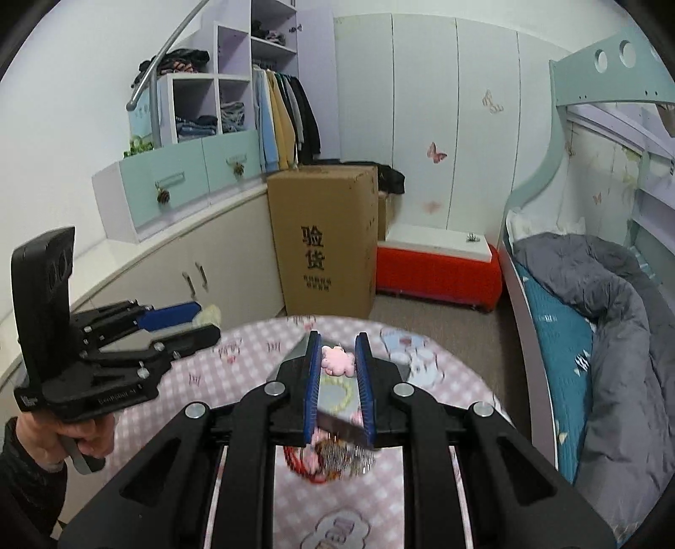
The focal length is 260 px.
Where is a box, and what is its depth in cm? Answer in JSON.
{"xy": [385, 201], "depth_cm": 136.0}
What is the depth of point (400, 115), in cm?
133.8
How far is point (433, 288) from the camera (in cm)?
145.6
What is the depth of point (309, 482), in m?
0.221
